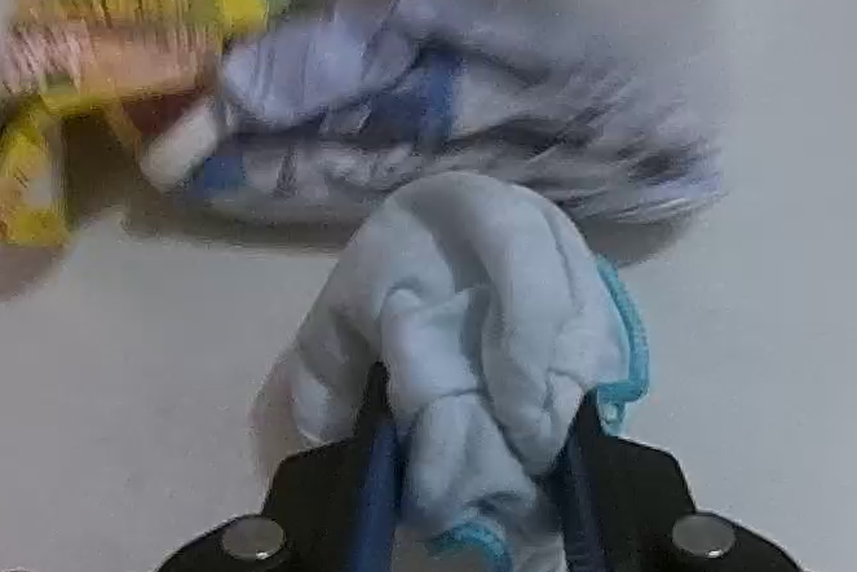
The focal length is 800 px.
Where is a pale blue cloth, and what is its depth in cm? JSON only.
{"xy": [475, 334], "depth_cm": 11.4}
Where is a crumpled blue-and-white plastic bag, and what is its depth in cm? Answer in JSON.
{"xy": [436, 114], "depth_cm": 16.0}
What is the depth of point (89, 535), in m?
0.152
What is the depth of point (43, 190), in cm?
18.0
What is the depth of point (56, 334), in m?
0.187
